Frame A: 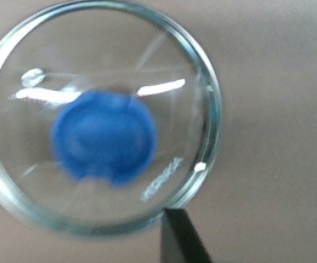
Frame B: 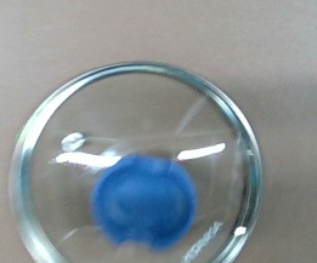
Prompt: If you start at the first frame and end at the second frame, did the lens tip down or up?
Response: up

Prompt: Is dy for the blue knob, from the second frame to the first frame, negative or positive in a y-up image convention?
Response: positive

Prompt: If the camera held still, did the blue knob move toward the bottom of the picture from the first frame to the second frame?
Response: yes

